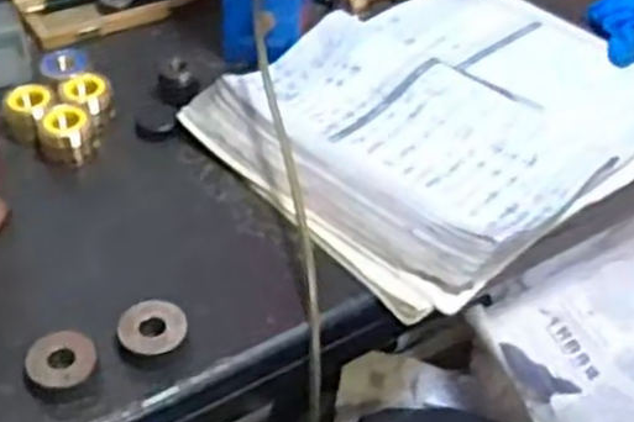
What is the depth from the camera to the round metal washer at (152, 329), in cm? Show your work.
Opposite edges: (116, 329), (189, 329)
True size across the line of sight ≈ 4.3 cm
Apparent size = 189 - 116 = 73 px
Focal length ≈ 900 px
Distance from the camera = focal length * true size / apparent size = 900 * 4.3 / 73 = 53.0 cm
